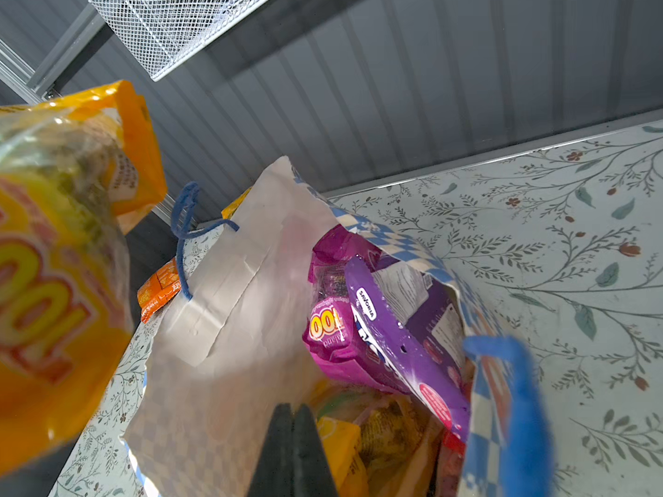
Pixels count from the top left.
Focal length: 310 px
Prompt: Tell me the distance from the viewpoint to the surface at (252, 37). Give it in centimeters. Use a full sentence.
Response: From the viewpoint of this photo, the surface at (252, 37) is 47.1 cm away.

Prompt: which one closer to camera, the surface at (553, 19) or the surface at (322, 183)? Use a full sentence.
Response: In this photo, of the surface at (553, 19) and the surface at (322, 183), the one closer to the camera is the surface at (553, 19).

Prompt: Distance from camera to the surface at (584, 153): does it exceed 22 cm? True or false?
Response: true

